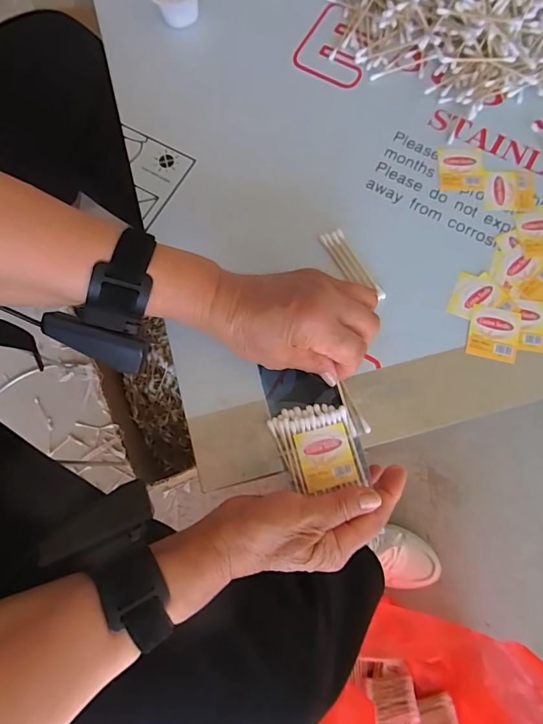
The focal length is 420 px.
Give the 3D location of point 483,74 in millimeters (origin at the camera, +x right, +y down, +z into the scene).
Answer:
(195, -264, 384)

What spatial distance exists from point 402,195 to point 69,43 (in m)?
0.342

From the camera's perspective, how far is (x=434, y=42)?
389 millimetres

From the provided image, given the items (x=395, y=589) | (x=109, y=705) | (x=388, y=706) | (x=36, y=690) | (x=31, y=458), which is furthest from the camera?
(x=395, y=589)

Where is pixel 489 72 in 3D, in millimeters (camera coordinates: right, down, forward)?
(200, -266, 383)

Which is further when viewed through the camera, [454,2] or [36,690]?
[454,2]

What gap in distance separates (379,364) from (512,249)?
0.154 m

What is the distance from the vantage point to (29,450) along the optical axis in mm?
323

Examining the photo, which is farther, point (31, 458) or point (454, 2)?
point (454, 2)

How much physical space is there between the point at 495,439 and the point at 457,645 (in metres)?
0.351

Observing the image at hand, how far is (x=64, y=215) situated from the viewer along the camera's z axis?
0.251m

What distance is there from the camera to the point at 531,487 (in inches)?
29.60

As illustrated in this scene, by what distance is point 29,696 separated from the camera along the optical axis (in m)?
0.203

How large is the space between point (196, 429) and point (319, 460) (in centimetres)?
9.7

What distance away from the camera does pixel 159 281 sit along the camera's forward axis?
0.264 m

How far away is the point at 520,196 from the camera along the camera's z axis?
367 millimetres

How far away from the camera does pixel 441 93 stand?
1.277 feet

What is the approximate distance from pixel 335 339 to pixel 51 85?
0.357 meters

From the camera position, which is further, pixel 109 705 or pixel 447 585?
pixel 447 585

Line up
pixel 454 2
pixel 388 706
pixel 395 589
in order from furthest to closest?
pixel 395 589
pixel 388 706
pixel 454 2

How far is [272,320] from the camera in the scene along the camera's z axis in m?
0.268

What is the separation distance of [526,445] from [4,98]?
894mm

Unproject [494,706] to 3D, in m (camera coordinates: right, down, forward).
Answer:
(0.310, 0.479, 0.580)
